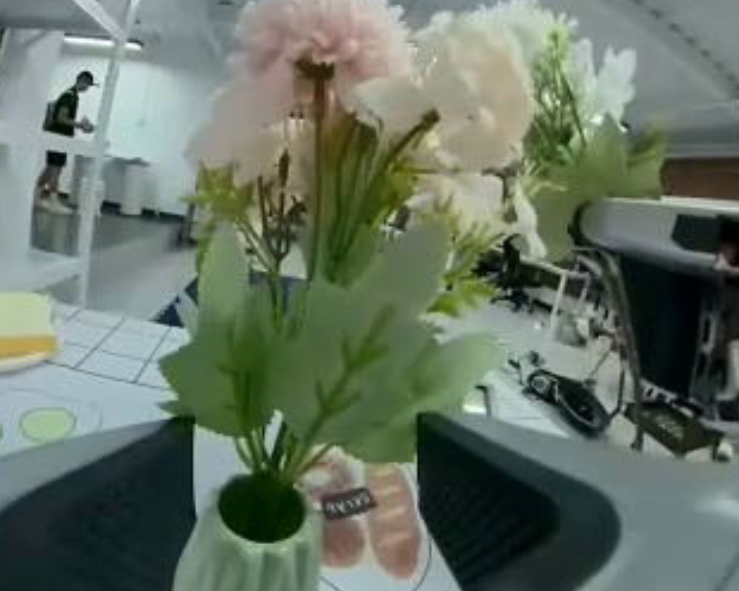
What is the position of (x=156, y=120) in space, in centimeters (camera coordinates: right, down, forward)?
(-262.8, -215.6, 363.8)

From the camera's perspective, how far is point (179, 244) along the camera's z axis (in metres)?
4.269

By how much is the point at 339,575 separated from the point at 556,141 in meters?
0.331

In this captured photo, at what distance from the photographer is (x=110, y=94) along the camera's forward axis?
92.5 cm

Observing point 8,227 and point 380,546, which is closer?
point 380,546

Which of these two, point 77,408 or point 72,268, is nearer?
point 77,408

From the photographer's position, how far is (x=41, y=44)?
819mm

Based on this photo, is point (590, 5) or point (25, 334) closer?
point (25, 334)

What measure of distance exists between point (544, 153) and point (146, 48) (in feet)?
16.686

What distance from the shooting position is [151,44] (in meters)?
3.265

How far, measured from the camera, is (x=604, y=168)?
0.197 m

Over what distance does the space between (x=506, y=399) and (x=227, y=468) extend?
16.19 inches

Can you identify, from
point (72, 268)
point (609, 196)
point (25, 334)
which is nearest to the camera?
point (609, 196)

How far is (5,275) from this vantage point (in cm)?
72.4

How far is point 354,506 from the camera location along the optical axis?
27.3cm

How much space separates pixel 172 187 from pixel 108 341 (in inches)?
176.06

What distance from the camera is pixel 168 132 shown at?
373.6 centimetres

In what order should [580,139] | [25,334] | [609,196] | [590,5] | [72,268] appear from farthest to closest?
[590,5] > [72,268] > [25,334] > [580,139] > [609,196]

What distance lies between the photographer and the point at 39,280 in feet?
2.681

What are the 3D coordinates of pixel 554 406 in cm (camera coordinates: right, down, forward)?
(123.8, 75.5, 233.0)

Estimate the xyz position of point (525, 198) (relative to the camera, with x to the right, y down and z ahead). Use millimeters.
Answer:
(100, -59, 218)

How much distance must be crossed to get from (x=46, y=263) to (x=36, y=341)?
102.3 cm

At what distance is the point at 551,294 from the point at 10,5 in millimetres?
6213
